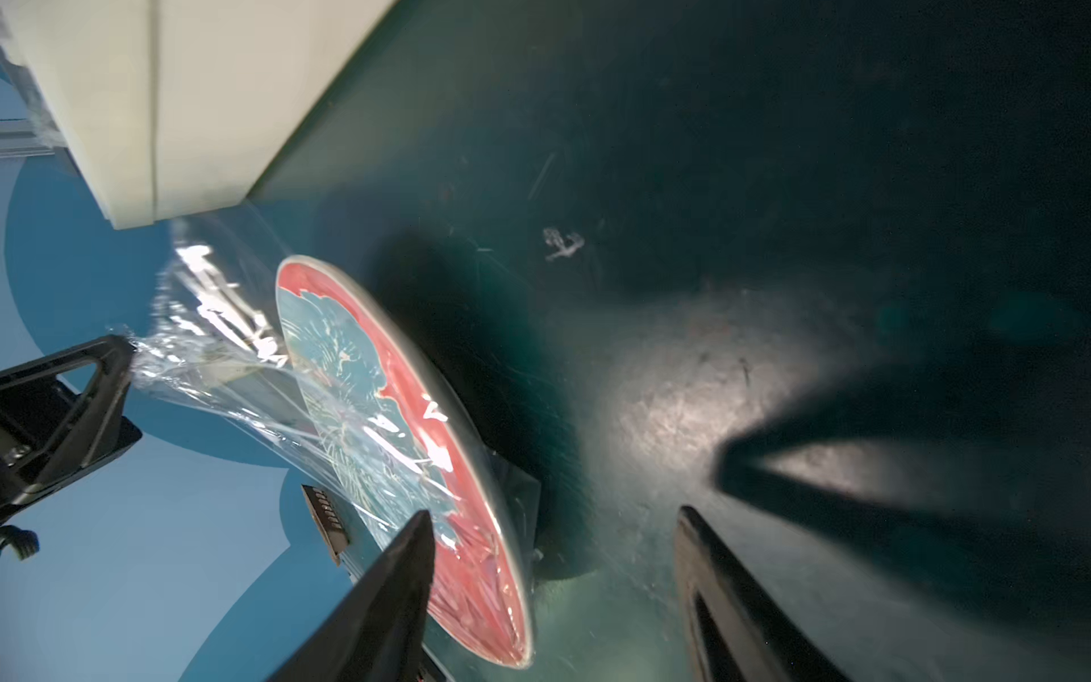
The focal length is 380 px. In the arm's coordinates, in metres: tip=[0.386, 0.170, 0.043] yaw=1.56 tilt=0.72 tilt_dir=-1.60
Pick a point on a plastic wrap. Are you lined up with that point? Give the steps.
Plastic wrap: pixel (320, 387)
Going straight down, the gripper lands at: (619, 464)
Error right in the picture ≈ -0.197 m
Error up in the picture ≈ -0.049 m, after correcting for the viewing angle (in raw pixels, the point is above the landing spot)
Picture right, in the arm's axes = (cos(yaw), sin(yaw)) = (cos(1.56), sin(1.56)) = (0.011, 1.000)
Picture up, in the arm's axes = (-sin(yaw), cos(yaw)) = (-1.000, 0.011)
Move = error right × picture right + error up × picture up = -0.197 × (0.011, 1.000) + (-0.049) × (-1.000, 0.011) = (0.047, -0.198) m
New position = tip + move = (0.386, 0.170) + (0.047, -0.198) = (0.433, -0.028) m
Length of the move = √(0.047² + (-0.198)²) = 0.204 m
Lined up (within 0.02 m)? 0.204 ≥ 0.02, so no
